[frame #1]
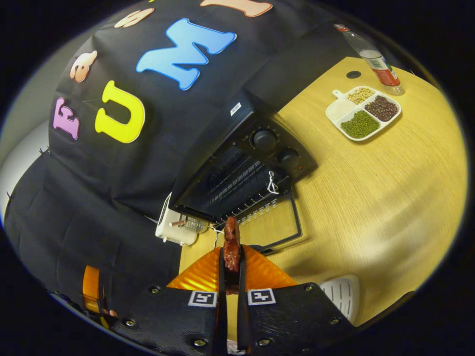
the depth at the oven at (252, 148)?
Around 26 cm.
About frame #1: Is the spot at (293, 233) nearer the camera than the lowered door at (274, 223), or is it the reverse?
The spot at (293, 233).
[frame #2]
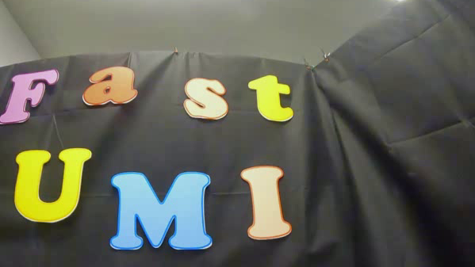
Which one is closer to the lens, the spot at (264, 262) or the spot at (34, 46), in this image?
The spot at (264, 262).
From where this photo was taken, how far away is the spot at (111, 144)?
Around 85 cm.
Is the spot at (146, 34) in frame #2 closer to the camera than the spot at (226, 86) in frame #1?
Nope.
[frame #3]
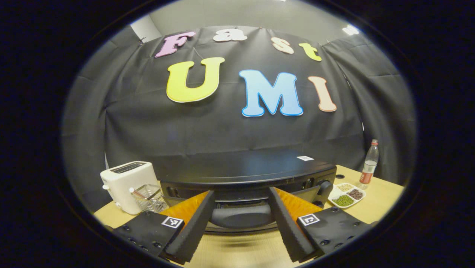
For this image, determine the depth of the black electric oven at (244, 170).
Around 23 cm.
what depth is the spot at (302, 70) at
Around 66 cm.
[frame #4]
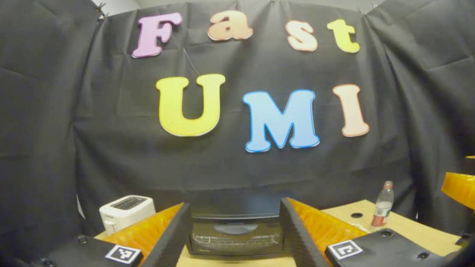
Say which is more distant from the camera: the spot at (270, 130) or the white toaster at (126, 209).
The spot at (270, 130).
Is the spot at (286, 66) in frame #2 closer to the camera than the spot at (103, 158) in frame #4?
Nope.
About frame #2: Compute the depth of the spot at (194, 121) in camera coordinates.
Around 98 cm.
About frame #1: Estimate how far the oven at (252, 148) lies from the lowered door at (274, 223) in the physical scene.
Around 16 cm.
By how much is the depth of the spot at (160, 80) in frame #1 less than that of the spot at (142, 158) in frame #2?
40 cm.
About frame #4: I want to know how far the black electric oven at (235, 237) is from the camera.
Around 50 cm.
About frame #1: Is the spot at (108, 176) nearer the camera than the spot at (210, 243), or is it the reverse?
The spot at (210, 243).
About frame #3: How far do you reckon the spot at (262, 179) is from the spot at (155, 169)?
Around 62 cm.
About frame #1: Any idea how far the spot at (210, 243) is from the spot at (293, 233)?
Around 33 cm.
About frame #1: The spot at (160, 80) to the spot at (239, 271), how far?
Around 69 cm.
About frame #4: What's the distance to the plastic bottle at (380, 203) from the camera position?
Around 56 cm.
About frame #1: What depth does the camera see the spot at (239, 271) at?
Around 9 cm.
